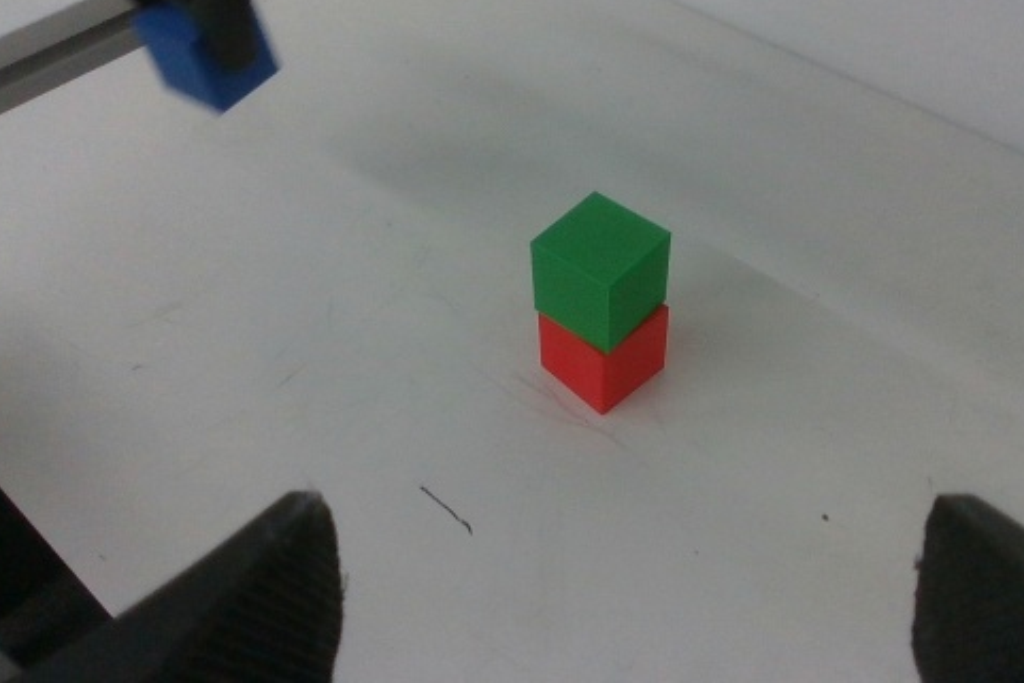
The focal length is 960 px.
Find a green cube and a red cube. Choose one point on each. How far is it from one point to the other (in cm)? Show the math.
Green cube: at (603, 250), depth: about 46.0 cm
Red cube: at (603, 377), depth: about 50.3 cm
Gap in the image plane: about 6.5 cm
Depth gap = 50.3 - 46.0 = 4.3 cm
Total distance = sqrt(gap in the image plane^2 + depth gap^2) = sqrt(6.5^2 + 4.3^2) = 7.8 cm
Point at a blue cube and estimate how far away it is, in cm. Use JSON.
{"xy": [190, 69], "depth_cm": 53.8}
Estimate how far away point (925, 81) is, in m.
0.713
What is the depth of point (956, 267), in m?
0.599
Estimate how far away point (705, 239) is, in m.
0.610
